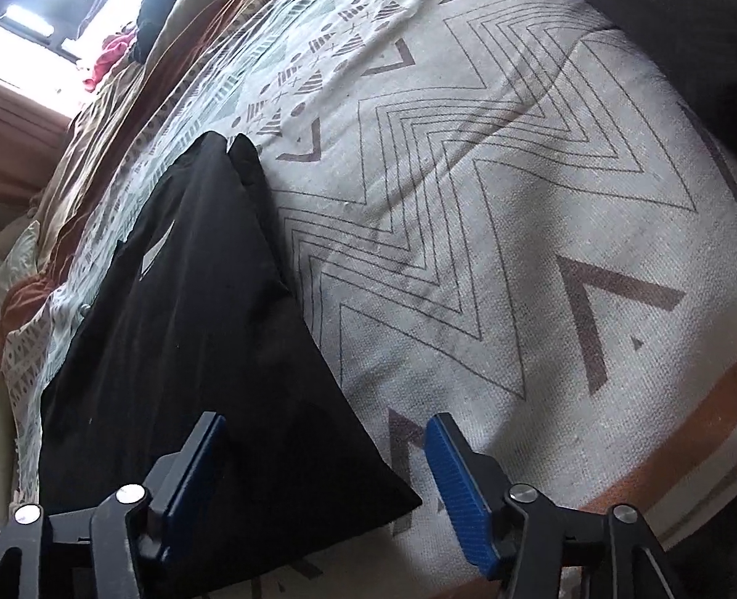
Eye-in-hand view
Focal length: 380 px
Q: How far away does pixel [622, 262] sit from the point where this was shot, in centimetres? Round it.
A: around 10 centimetres
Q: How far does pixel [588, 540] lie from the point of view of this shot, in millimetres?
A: around 65 millimetres
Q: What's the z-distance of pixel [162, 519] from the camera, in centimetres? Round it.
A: around 7 centimetres
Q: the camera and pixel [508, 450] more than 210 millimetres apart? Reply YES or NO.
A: NO
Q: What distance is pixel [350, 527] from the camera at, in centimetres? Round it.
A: around 12 centimetres
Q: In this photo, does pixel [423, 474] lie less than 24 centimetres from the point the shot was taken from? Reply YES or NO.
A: YES
